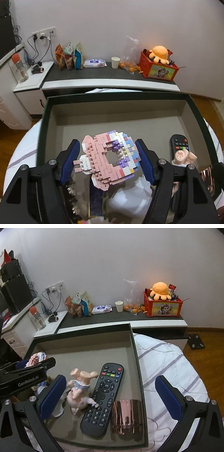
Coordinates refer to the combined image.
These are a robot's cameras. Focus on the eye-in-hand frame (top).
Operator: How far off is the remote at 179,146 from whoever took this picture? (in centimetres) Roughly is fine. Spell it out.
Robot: sixteen centimetres
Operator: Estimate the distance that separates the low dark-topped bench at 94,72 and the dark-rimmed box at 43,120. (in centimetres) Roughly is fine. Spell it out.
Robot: seventy-eight centimetres
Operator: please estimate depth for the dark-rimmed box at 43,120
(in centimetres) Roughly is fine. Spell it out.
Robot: twelve centimetres
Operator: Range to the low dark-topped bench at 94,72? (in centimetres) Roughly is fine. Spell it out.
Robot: eighty-two centimetres
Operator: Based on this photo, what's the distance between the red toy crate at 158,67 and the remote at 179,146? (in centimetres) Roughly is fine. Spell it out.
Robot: seventy-nine centimetres
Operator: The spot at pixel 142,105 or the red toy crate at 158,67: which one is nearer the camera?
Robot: the spot at pixel 142,105
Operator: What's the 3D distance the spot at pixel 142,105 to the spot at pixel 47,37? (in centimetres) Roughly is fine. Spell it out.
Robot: ninety-seven centimetres
